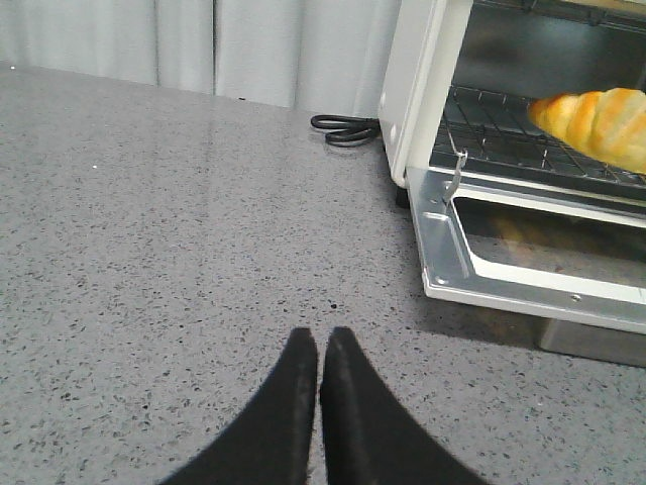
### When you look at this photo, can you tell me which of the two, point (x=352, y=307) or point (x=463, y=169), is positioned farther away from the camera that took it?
Point (x=463, y=169)

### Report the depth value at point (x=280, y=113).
25.0 inches

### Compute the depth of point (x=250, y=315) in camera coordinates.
11.0 inches

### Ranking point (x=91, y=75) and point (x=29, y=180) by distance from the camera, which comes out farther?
Point (x=91, y=75)

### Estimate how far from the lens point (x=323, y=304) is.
11.7 inches

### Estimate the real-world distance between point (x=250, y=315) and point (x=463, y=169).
9.0 inches

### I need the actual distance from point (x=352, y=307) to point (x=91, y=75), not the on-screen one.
20.9 inches

